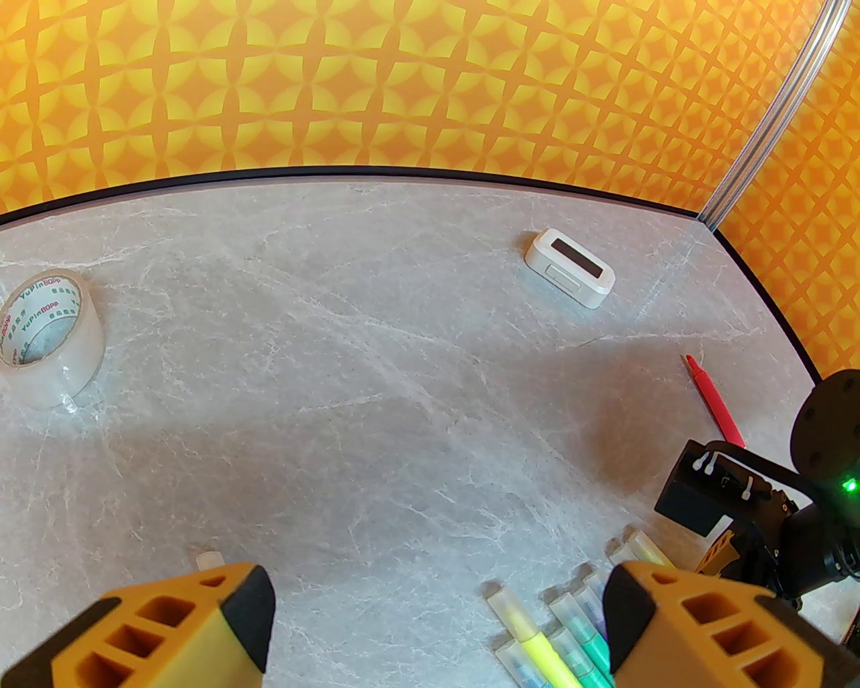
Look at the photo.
Using the usual image convention with the origin at the top-left corner, which has a greater row index: the tape roll at (x=52, y=314) or the pen cap at (x=506, y=605)?

the pen cap

Listing the pen cap at (x=506, y=605) and the red pen at (x=703, y=381) by position from left to right, someone accidentally reversed the order. Which ended up first, the red pen at (x=703, y=381) or the pen cap at (x=506, y=605)?

the red pen

If the robot grabbed at the view's centre and missed the tape roll at (x=52, y=314), which way should the next attempt move, right or left?

left

Of the pen cap at (x=506, y=605) and the red pen at (x=703, y=381), is the red pen at (x=703, y=381) the one that isn't nearer the camera?

yes

A robot must accept the correct claim about distance to the camera. Which does it accept: the red pen at (x=703, y=381) is nearer or the tape roll at (x=52, y=314) is nearer?

the tape roll is nearer

If you traced a finger across the picture starting from its left side, would it hit the red pen at (x=703, y=381) after the tape roll at (x=52, y=314)?

yes

